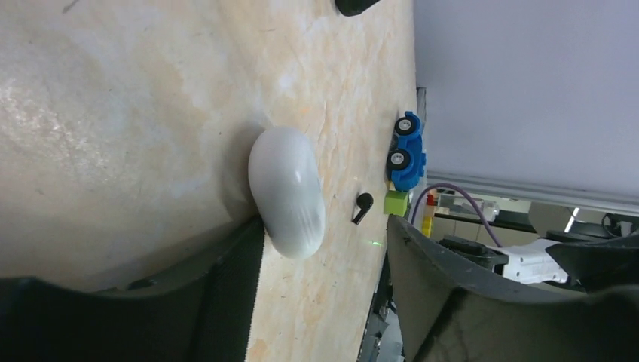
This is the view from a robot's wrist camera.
<question>Which is farther out, the point at (530, 152) or the point at (106, 73)? Format: JSON</question>
<answer>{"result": "point at (530, 152)"}</answer>
<question>The point at (600, 210) to the point at (133, 169), how far, in cm? Format: JSON</question>
<answer>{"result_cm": 91.6}</answer>
<question>Tell me the distance between the point at (530, 152) and the point at (512, 197). [cm] Format: JSON</question>
<answer>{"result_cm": 14.9}</answer>
<question>Between the point at (133, 169) and the point at (512, 197), what's closest to the camera? Format: JSON</question>
<answer>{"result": "point at (133, 169)"}</answer>
<question>Tell which is farther away: the point at (242, 69) or the point at (600, 210). Format: JSON</question>
<answer>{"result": "point at (600, 210)"}</answer>
